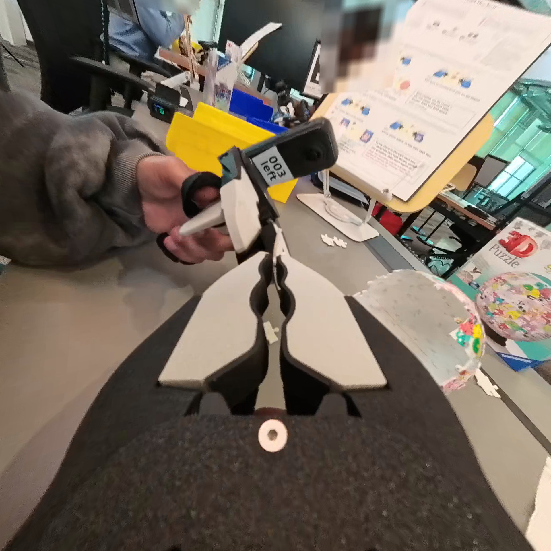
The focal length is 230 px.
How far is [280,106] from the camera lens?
3.551ft

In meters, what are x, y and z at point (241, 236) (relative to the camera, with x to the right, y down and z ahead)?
(-0.019, -0.022, 0.132)

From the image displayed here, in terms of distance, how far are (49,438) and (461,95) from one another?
0.750 metres

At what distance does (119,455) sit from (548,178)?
2.156 m

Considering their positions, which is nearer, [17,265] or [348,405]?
[348,405]

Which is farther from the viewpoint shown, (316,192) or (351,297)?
(316,192)

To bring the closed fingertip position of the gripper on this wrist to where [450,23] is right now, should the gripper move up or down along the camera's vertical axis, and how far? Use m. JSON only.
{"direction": "up", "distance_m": 0.523}

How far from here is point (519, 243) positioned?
40.5cm

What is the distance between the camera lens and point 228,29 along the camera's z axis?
9.011 feet

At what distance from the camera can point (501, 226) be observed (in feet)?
4.956

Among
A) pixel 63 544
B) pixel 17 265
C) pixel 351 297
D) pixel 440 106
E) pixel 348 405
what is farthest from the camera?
pixel 440 106

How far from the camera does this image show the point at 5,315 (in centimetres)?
18.5

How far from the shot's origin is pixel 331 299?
9.3 centimetres

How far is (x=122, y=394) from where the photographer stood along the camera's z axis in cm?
6.0

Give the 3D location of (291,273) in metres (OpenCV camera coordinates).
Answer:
(0.007, -0.001, 0.108)

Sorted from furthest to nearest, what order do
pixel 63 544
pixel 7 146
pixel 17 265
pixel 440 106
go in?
pixel 440 106 → pixel 17 265 → pixel 7 146 → pixel 63 544

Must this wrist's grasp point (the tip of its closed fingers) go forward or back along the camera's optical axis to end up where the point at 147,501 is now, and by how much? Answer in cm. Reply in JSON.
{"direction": "back", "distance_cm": 10.3}

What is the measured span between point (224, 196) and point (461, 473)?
15.5 cm

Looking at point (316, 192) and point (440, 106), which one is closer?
point (440, 106)

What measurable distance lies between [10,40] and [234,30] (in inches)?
112.47

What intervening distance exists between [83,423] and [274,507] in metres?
0.048

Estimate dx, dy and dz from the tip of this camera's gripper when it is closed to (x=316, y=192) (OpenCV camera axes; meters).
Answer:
(0.134, -0.259, 0.608)

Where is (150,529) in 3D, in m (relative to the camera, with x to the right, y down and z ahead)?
(-0.020, 0.041, 0.038)

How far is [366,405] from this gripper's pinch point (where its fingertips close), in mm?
98

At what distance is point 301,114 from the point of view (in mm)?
1040

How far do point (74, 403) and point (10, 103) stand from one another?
0.783 feet

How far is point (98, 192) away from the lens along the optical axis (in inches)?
8.58
